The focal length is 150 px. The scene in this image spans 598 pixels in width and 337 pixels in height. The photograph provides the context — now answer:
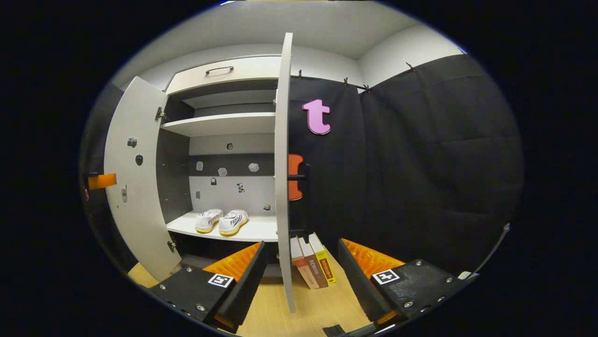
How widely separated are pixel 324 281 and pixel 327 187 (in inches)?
26.12

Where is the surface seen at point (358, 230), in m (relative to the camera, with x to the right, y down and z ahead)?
(0.462, 0.522, 1.025)

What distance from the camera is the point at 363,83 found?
43.52 inches

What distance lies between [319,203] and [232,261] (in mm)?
905

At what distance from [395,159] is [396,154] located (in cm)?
3.6

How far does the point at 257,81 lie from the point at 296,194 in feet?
2.48

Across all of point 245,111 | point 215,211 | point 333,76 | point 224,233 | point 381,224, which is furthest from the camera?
point 333,76

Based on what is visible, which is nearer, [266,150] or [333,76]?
[266,150]

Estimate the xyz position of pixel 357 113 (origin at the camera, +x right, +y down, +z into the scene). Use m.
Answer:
(0.455, -0.518, 1.019)

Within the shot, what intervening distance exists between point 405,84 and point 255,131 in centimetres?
105.8

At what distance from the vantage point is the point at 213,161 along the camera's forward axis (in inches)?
28.37

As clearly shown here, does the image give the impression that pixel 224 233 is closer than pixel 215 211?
Yes

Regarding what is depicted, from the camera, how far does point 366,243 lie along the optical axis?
963mm

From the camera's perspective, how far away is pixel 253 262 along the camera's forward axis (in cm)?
10.1

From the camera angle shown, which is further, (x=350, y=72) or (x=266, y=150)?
(x=350, y=72)

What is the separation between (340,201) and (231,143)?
819 millimetres

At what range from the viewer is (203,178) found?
712mm

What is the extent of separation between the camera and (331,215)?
0.98 metres

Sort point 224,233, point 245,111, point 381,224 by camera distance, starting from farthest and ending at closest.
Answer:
point 381,224 > point 245,111 > point 224,233

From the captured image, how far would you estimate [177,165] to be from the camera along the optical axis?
572 mm

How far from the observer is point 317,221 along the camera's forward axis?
96.8 cm

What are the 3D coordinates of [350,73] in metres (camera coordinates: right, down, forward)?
(0.495, -1.094, 1.087)

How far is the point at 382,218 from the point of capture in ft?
2.88
